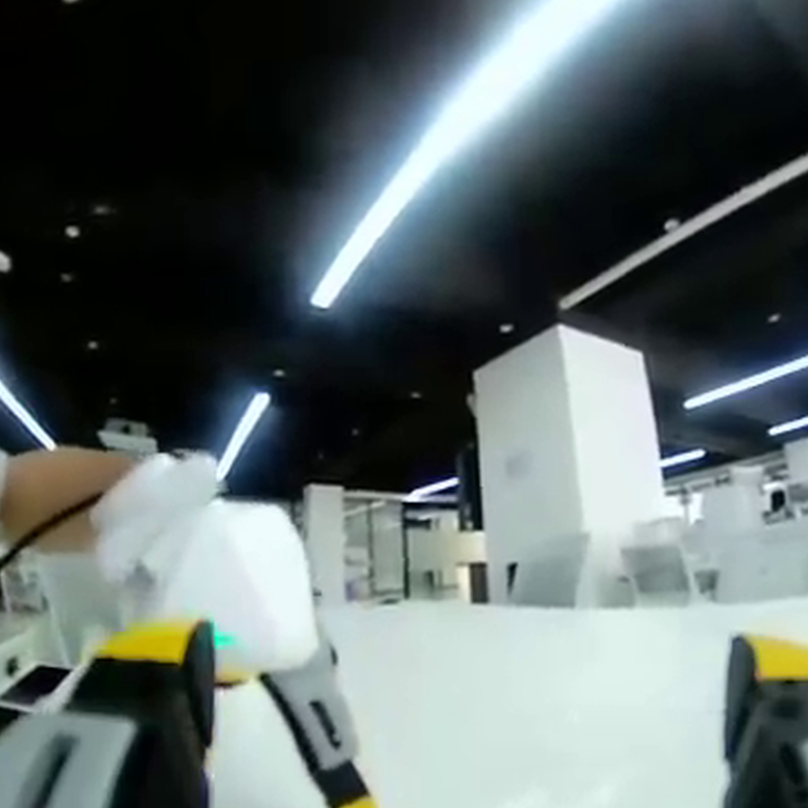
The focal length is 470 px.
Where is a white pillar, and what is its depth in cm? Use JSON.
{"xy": [570, 460], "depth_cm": 288.3}
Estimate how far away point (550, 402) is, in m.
3.146
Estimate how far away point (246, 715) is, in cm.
36.5
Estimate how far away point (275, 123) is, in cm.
184.7
